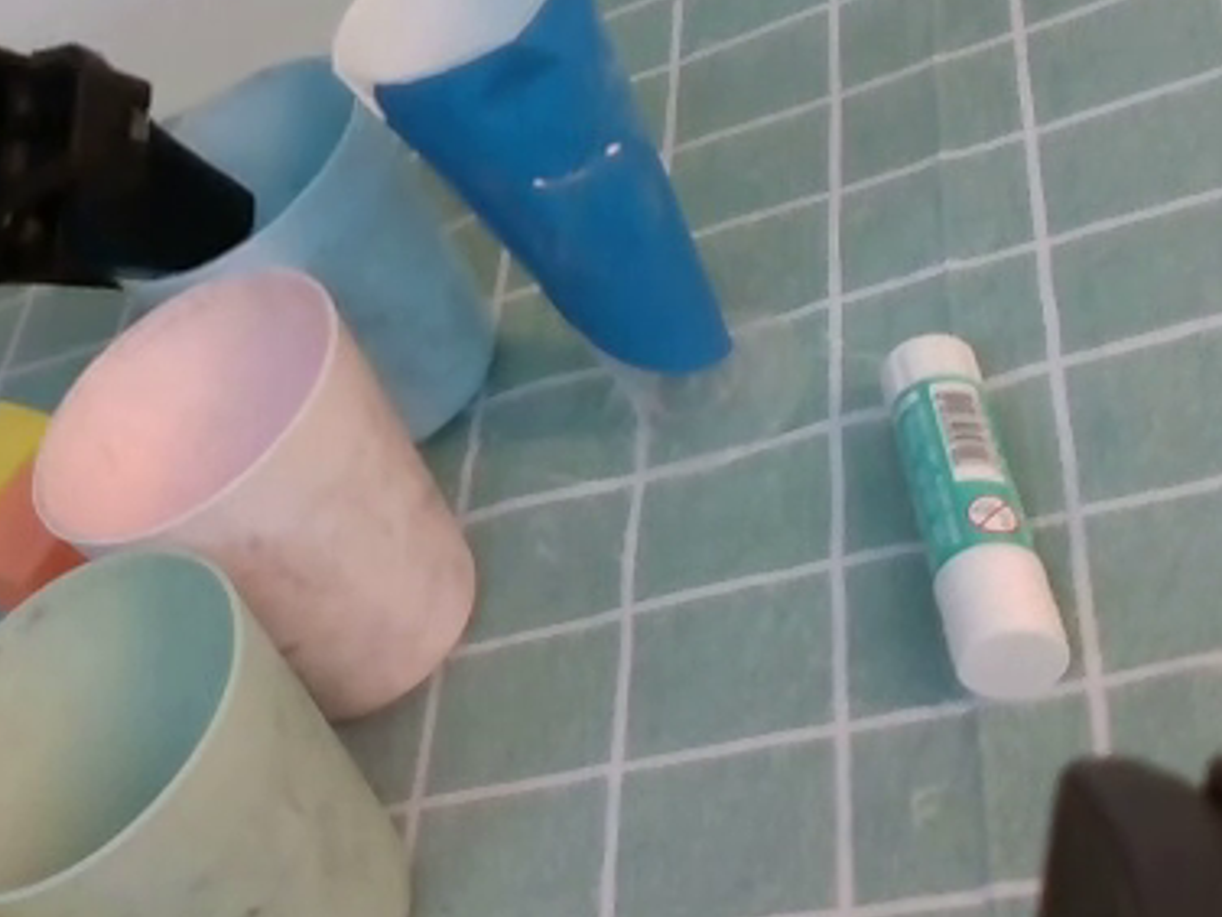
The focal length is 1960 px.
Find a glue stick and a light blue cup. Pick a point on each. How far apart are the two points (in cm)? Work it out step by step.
Glue stick: at (1005, 632), depth ~ 36.1 cm
Light blue cup: at (349, 219), depth ~ 45.7 cm
Gap in the image plane ~ 14.7 cm
Depth gap = 45.7 - 36.1 = 9.6 cm
Total distance = sqrt(gap in the image plane**2 + depth gap**2) = sqrt(14.7**2 + 9.6**2) = 17.6 cm
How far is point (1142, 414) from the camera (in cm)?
40.0
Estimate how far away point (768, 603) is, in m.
0.415
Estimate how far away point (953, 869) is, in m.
0.353
